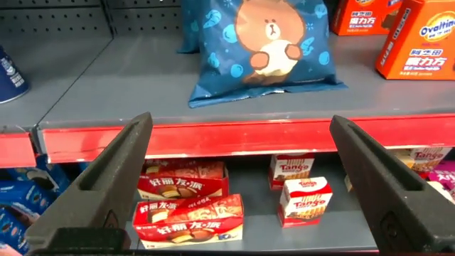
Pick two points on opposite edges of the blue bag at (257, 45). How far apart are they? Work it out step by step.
Actual span ≈ 16.0 cm
Edge pixels: (200, 53), (327, 37)
Span in pixels = √((327 − 200)² + (53 − 37)²) = 128 px
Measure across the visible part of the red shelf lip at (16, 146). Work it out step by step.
Actual span ≈ 4.2 cm
Edge pixels: (16, 133), (18, 167)
Span in pixels = √((18 − 16)² + (167 − 133)²) = 34 px
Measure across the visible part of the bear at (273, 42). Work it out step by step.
Actual span ≈ 8.1 cm
Edge pixels: (239, 42), (301, 42)
Span in pixels = 301 − 239 = 62 px
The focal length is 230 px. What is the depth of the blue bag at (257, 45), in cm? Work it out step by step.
Distance from the camera = focal length × actual span ÷ span in pixels = 230 × 16.0 ÷ 128 = 28.8 cm
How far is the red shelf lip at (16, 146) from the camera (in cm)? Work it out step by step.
Distance from the camera = focal length × actual span ÷ span in pixels = 230 × 4.2 ÷ 34 = 28.4 cm
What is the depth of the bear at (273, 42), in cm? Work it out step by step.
Distance from the camera = focal length × actual span ÷ span in pixels = 230 × 8.1 ÷ 62 = 30.0 cm
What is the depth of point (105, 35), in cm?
49.0
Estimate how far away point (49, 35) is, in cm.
48.1
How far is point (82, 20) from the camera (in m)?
0.468
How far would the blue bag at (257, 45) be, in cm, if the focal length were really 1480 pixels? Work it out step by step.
Distance from the camera = focal length × actual span ÷ span in pixels = 1480 × 16.0 ÷ 128 = 185.0 cm
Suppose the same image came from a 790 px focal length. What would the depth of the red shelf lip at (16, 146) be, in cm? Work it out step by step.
Distance from the camera = focal length × actual span ÷ span in pixels = 790 × 4.2 ÷ 34 = 97.6 cm
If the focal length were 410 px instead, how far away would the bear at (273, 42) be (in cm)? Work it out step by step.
Distance from the camera = focal length × actual span ÷ span in pixels = 410 × 8.1 ÷ 62 = 53.6 cm
